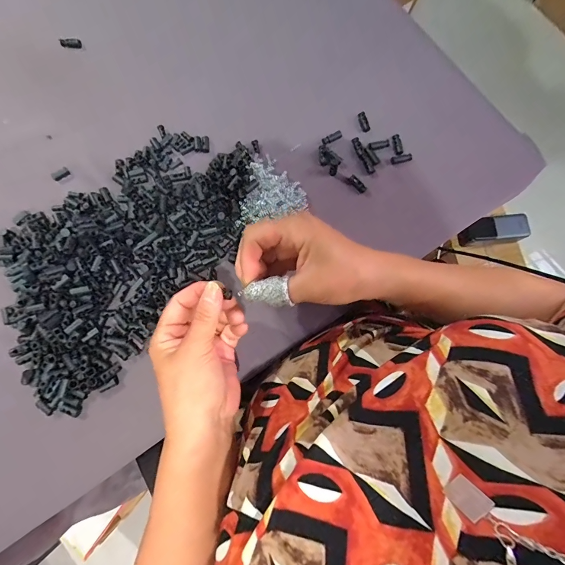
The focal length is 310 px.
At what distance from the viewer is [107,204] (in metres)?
0.359

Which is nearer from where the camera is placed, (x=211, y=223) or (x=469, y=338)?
(x=469, y=338)

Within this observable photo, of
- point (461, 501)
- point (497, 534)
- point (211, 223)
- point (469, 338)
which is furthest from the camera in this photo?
point (211, 223)

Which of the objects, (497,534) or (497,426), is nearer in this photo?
(497,534)

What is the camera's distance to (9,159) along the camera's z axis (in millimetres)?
384

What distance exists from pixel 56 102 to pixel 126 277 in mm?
290

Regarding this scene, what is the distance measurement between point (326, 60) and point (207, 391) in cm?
60.5

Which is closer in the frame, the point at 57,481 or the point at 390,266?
the point at 390,266

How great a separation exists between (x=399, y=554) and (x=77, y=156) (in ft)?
1.602

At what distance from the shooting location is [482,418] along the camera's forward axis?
0.613 ft

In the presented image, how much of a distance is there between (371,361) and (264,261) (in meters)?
0.128

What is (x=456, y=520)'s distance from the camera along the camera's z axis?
0.538 ft

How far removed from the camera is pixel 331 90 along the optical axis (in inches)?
23.24

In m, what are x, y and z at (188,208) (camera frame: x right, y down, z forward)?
(-0.106, -0.084, 0.356)

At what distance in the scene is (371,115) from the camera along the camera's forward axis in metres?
0.598

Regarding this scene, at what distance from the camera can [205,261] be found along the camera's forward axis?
346mm

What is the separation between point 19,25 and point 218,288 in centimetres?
57.6

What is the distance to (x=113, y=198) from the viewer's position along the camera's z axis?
1.191 ft

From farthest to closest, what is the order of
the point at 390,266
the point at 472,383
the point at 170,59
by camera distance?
1. the point at 170,59
2. the point at 390,266
3. the point at 472,383

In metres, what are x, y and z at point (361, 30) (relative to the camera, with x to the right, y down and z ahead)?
(0.130, -0.417, 0.521)

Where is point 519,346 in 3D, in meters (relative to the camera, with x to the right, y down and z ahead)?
(0.154, 0.042, 0.204)

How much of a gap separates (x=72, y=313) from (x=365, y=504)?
1.029ft

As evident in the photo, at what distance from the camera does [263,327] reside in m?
0.336
